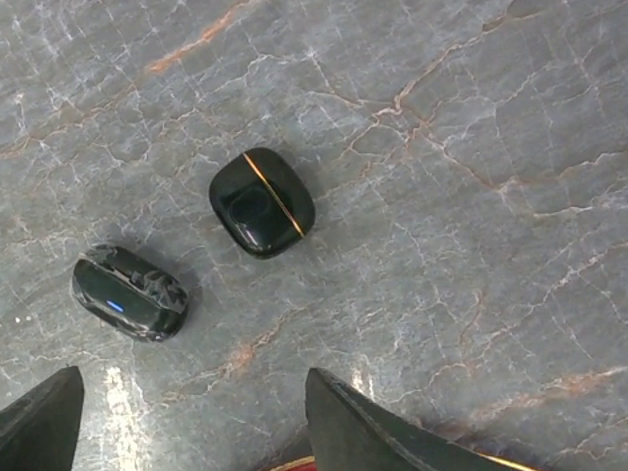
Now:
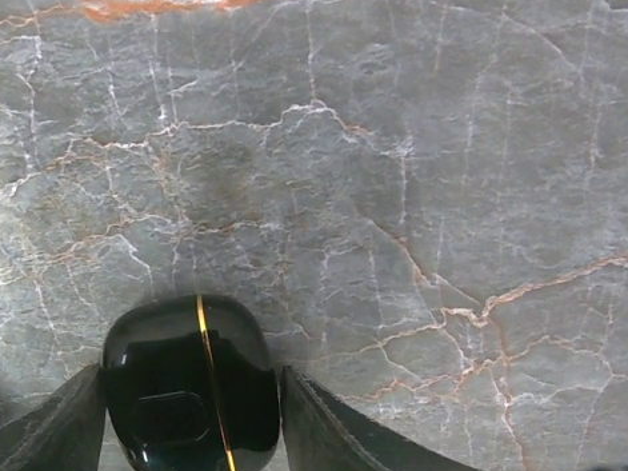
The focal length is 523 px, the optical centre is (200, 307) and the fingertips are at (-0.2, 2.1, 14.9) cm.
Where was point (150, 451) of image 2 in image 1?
[248, 229]
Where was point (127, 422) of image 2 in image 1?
[229, 223]
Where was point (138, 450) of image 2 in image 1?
[243, 233]
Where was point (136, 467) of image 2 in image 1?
[243, 247]
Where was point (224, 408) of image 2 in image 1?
[272, 194]
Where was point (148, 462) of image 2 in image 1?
[251, 237]
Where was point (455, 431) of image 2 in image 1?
[421, 176]
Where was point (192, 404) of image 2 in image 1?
[257, 192]
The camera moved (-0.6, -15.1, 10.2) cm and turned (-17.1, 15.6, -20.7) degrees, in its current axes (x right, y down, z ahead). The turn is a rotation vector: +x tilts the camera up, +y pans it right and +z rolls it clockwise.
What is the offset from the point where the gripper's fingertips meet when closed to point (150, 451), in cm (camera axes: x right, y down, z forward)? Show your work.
In image 1: (248, 229)
Lens distortion: small
Corrected for the turn = (248, 229) rotated by (17.1, -15.6, 20.7) degrees = (162, 57)
Disparity in y = 57 − 451 = -394 px
Pixels from centre = 57 − 307 = -250 px
Depth = (focal length × move down − pixels from centre × move ahead) ÷ disparity = (523 × (-15.1) − (-250) × 10.2) ÷ (-394) = (-7897.3 − (-2550)) ÷ (-394) = -5347.3 ÷ (-394) = 13.6 cm
Right of the camera = (x − centre x) × depth ÷ focal length = (150 − 200) × 13.6 ÷ 523 = -1.3 cm
Down from the camera = (y − centre y) × depth ÷ focal length = (451 − 307) × 13.6 ÷ 523 = 3.7 cm
Offset = (right, down, depth) − fingertips = (-1.3, 3.7, 13.6) − (-0.2, 2.1, 14.9) = (-1.1, 1.6, -1.3) cm
Between the fingers? yes
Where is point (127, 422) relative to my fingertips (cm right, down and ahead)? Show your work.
In image 1: (229, 223)
Lens distortion: small
Corrected for the turn = (229, 223) rotated by (17.1, -15.6, 20.7) degrees = (145, 40)
Disparity in y = 40 − 422 = -382 px
Pixels from centre = 40 − 307 = -267 px
Depth = (focal length × move down − pixels from centre × move ahead) ÷ disparity = (523 × (-15.1) − (-267) × 10.2) ÷ (-382) = (-7897.3 − (-2723.4)) ÷ (-382) = -5173.9 ÷ (-382) = 13.5 cm
Right of the camera = (x − centre x) × depth ÷ focal length = (127 − 200) × 13.5 ÷ 523 = -1.9 cm
Down from the camera = (y − centre y) × depth ÷ focal length = (422 − 307) × 13.5 ÷ 523 = 3.0 cm
Offset = (right, down, depth) − fingertips = (-1.9, 3.0, 13.5) − (-0.2, 2.1, 14.9) = (-1.7, 0.9, -1.4) cm
Between the fingers? yes
